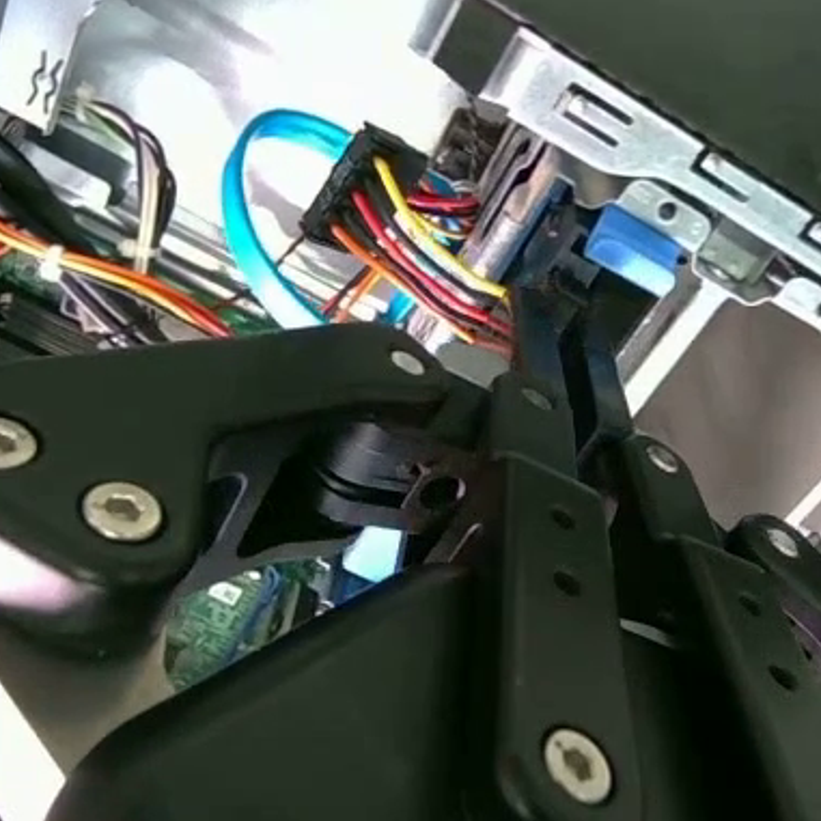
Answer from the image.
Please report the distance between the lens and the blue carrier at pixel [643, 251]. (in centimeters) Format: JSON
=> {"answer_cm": 15.1}
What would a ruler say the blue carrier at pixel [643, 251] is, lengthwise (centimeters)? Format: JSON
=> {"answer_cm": 1.6}
